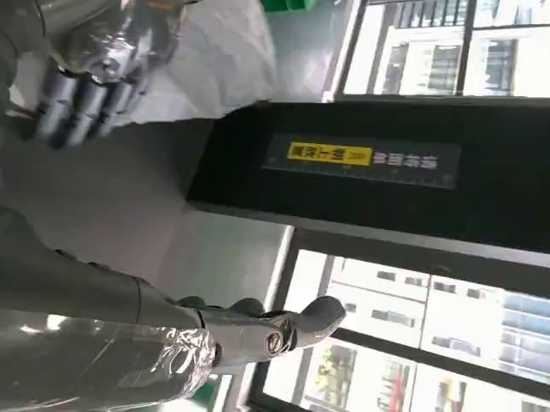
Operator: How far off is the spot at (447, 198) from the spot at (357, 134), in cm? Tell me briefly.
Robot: Best guess: 11.8 cm.
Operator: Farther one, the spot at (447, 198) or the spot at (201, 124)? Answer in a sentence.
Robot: The spot at (201, 124), it's more distant.
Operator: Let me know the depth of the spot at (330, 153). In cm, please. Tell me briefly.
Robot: Close to 42.1 cm.
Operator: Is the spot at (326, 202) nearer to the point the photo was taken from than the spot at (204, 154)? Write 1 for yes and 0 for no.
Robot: 1
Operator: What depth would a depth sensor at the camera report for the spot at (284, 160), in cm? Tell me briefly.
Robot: Estimated at 43.6 cm.
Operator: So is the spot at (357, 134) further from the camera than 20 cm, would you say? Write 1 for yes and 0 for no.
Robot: 1
